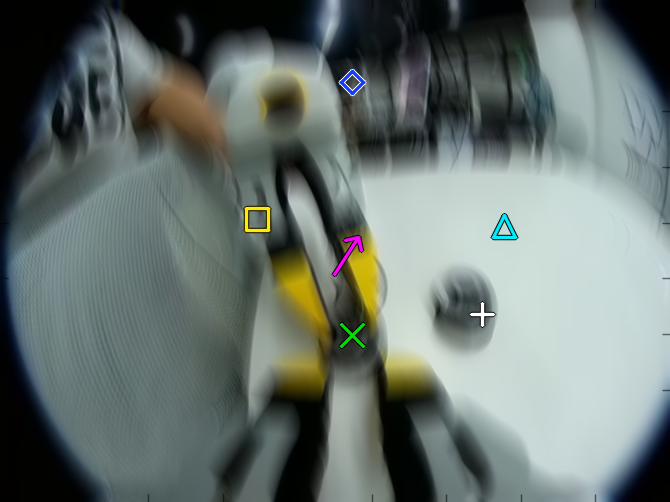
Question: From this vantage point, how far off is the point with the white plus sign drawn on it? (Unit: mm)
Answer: Approximately 119 millimetres

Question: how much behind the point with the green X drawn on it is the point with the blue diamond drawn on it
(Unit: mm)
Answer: Approximately 3721 millimetres

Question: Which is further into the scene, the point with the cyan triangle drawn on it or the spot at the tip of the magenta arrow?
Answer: The point with the cyan triangle drawn on it

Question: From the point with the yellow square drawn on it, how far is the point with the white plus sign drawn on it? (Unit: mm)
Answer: Approximately 152 millimetres

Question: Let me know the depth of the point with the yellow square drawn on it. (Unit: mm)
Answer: Approximately 123 millimetres

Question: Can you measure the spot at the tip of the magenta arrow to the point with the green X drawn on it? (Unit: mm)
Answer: Approximately 59 millimetres

